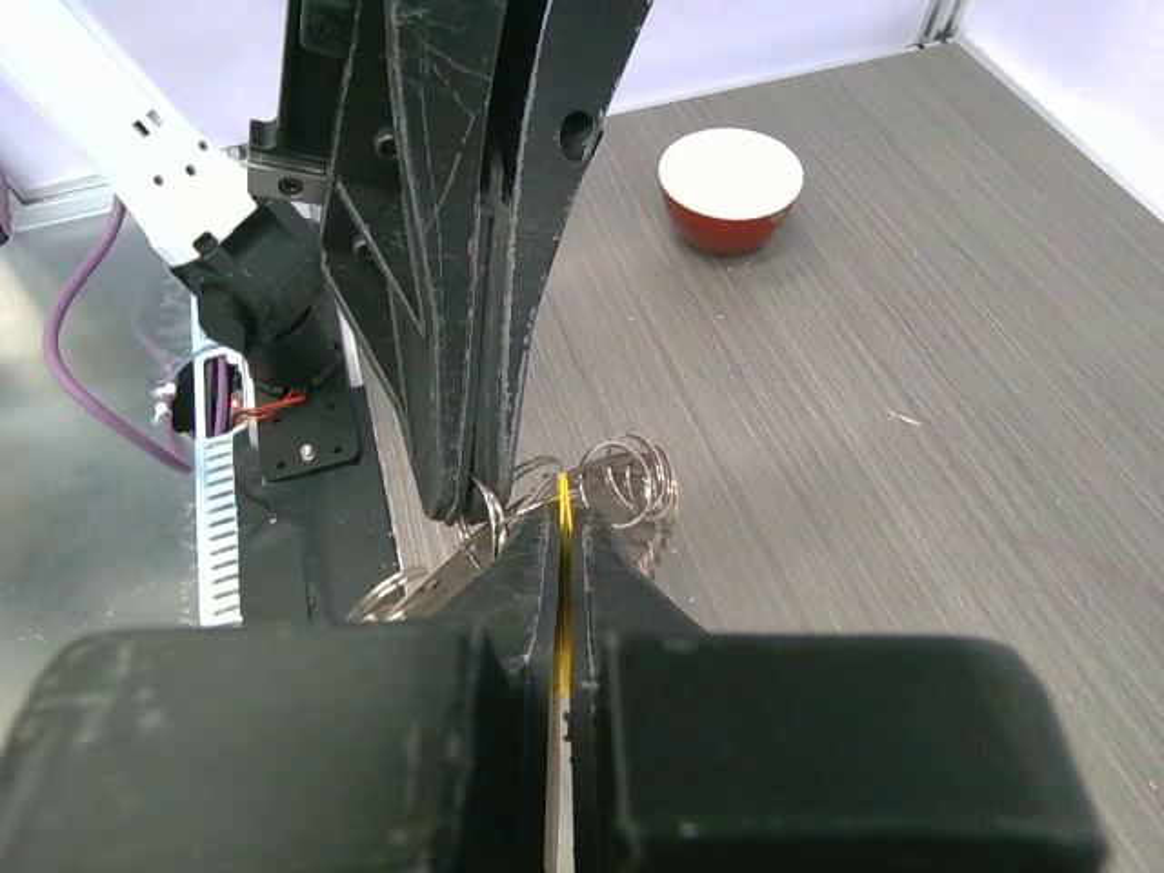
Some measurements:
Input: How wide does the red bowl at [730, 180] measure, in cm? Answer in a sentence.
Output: I'd say 10.8 centimetres.
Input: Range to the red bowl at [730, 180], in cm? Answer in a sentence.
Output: It's about 59.8 centimetres away.
